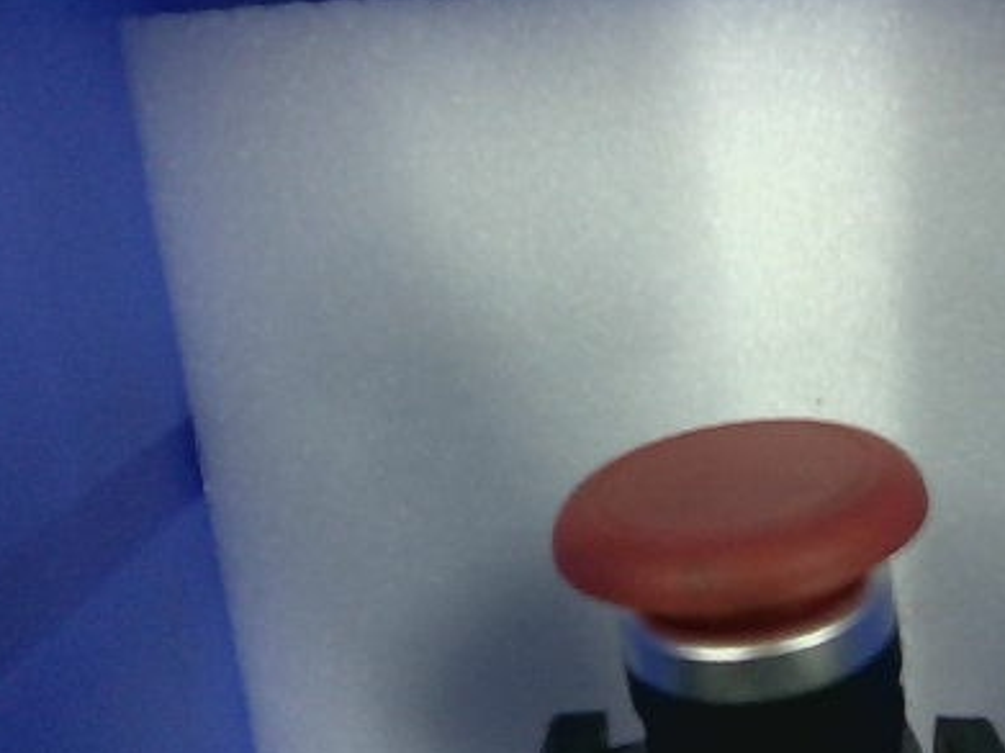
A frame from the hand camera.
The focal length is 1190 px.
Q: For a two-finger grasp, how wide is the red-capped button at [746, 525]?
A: 0.042 meters
